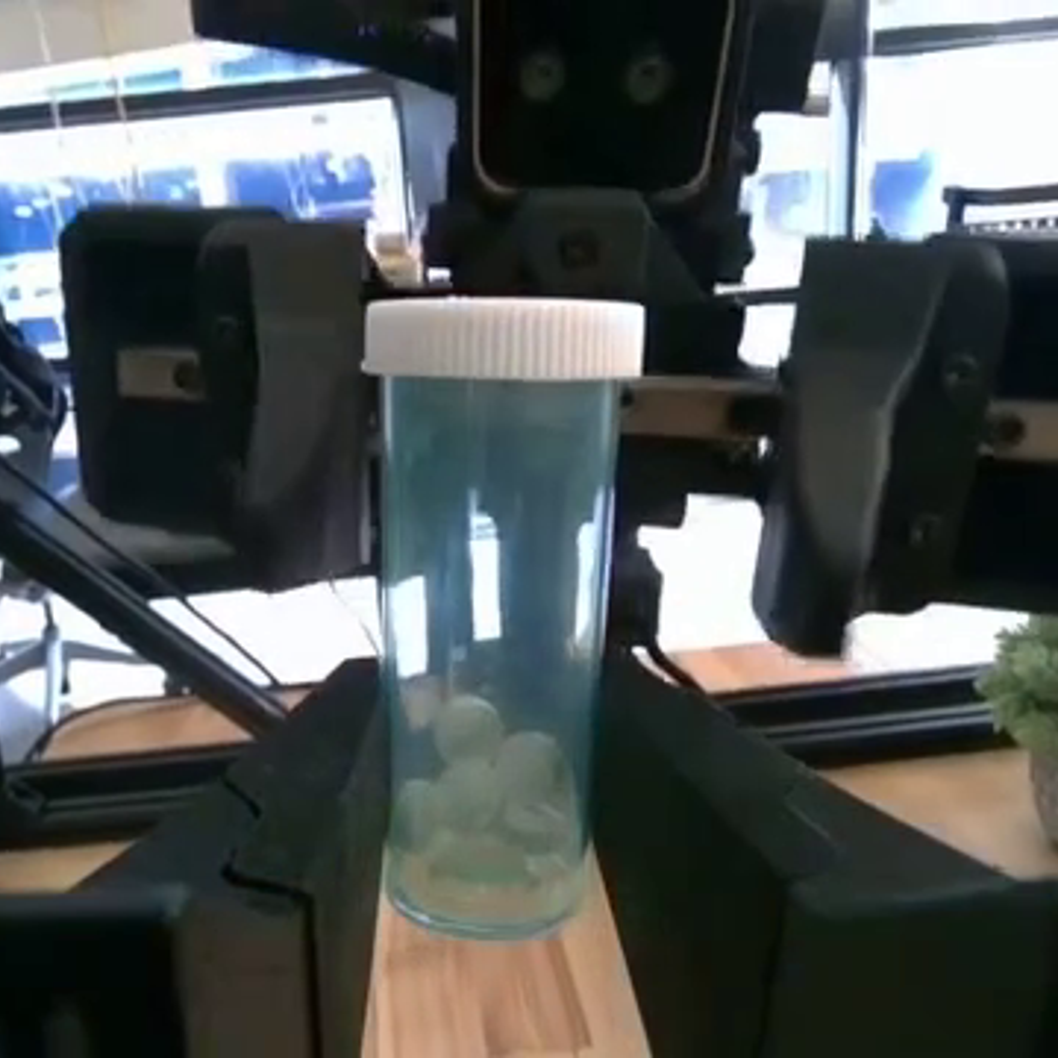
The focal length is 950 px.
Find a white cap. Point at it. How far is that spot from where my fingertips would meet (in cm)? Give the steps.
Where the fingertips would meet: at (492, 690), depth ≈ 10.9 cm
White cap: at (521, 339), depth ≈ 8.6 cm
Forward = object depth - fingertip depth = 8.6 - 10.9 = -2.3 cm
Right of the fingertips ≈ 0.0 cm
Down from the fingertips ≈ -3.6 cm
Straight-line distance = sqrt(forward^2 + right^2 + down^2) = sqrt((-2.3)^2 + 0.0^2 + (-3.6)^2) = 4.3 cm
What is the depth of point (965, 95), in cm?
326.5
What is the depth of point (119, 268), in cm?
16.6
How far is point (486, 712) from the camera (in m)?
0.093
